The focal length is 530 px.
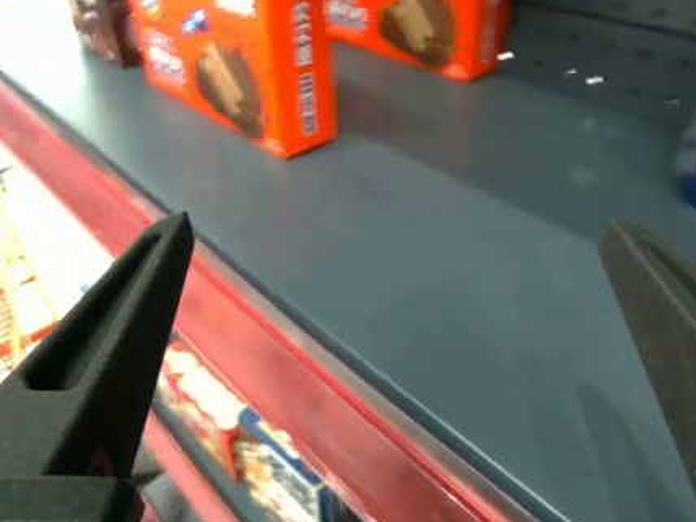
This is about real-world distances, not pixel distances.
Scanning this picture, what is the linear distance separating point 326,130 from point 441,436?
200mm

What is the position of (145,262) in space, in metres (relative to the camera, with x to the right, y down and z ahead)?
(-0.039, 0.000, 0.106)

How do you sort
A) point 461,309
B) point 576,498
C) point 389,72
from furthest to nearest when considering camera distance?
point 389,72
point 461,309
point 576,498

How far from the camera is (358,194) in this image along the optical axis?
291 millimetres

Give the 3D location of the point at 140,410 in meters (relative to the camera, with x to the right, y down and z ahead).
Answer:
(-0.036, 0.026, 0.095)

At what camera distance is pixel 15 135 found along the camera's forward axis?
401mm

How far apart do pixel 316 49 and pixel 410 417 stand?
19.9 cm

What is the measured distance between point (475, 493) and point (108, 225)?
0.25 meters

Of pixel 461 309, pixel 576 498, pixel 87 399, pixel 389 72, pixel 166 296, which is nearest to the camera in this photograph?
pixel 87 399

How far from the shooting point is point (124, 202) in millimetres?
300

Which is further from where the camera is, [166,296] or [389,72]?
[389,72]

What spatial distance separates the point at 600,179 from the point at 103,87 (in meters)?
0.35

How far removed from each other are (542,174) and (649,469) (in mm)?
176

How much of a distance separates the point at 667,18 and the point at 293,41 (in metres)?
0.24

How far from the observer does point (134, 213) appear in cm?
29.2

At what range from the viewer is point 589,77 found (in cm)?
37.0

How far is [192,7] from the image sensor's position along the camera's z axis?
1.026ft

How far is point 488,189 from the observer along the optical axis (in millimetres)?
293

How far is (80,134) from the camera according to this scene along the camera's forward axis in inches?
13.68

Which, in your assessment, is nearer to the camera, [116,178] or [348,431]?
[348,431]

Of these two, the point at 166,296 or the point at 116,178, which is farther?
the point at 116,178

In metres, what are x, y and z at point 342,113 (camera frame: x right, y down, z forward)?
(-0.004, -0.100, 0.361)

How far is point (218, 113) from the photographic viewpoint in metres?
0.35
